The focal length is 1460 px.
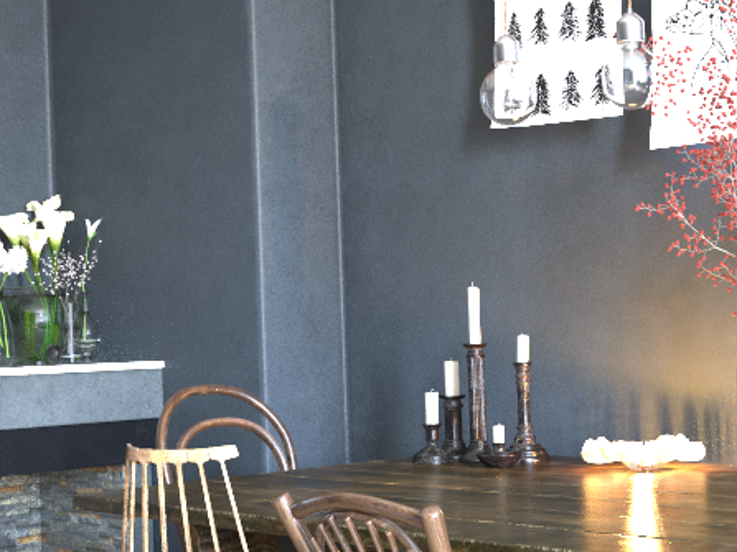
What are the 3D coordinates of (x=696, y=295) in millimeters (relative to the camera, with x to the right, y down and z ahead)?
(749, 45, 3337)

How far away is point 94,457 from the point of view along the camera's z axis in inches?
167

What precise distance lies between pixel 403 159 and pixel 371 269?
33 centimetres

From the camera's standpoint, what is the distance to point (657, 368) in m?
3.42

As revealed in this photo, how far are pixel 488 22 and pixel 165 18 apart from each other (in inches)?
42.6

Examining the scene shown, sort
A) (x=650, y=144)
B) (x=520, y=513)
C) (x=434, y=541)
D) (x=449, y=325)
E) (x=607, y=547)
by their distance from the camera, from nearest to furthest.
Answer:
1. (x=434, y=541)
2. (x=607, y=547)
3. (x=520, y=513)
4. (x=650, y=144)
5. (x=449, y=325)

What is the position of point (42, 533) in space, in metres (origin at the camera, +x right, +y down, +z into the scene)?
(-1.06, 0.83, 4.72)

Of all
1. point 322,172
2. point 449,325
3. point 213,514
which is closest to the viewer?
point 213,514

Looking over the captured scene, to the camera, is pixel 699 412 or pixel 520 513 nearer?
pixel 520 513

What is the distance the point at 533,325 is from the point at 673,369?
440 millimetres

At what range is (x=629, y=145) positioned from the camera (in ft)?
11.4

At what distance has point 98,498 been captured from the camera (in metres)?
2.89

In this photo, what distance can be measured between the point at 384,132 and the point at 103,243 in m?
1.08

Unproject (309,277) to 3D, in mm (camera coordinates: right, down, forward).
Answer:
(-169, 5, 4165)

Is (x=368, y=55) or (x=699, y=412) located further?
(x=368, y=55)

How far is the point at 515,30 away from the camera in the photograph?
11.9ft

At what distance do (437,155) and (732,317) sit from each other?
3.36 ft

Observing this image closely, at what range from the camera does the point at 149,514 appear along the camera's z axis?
9.04ft

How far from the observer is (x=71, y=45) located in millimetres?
4784

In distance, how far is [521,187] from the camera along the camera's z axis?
3.73 meters

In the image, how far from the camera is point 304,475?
3203mm

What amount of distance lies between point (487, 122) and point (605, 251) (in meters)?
0.52

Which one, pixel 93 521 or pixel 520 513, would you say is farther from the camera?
pixel 93 521
